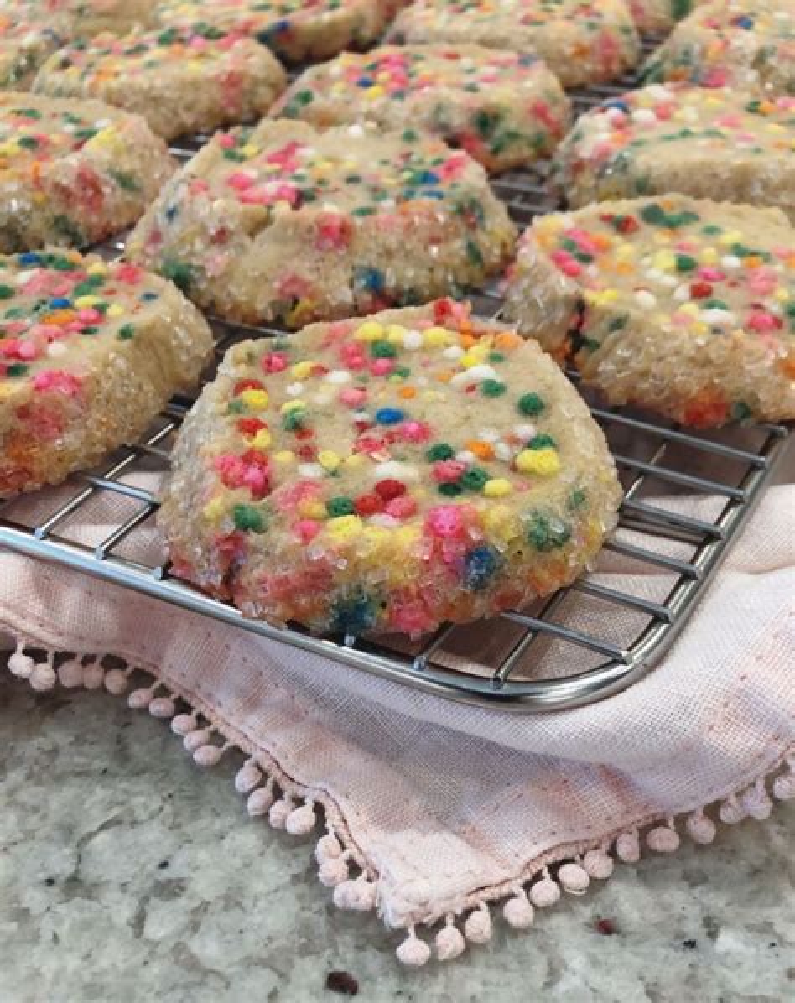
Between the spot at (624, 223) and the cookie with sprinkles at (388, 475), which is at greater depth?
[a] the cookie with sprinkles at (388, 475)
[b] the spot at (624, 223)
b
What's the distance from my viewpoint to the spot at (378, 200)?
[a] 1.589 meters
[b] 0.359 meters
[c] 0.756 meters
b
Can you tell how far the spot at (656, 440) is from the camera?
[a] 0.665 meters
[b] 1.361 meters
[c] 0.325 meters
c
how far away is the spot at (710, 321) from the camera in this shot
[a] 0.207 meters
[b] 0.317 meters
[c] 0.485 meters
b
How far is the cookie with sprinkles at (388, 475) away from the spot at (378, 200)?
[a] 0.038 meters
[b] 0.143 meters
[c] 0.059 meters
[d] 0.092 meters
d
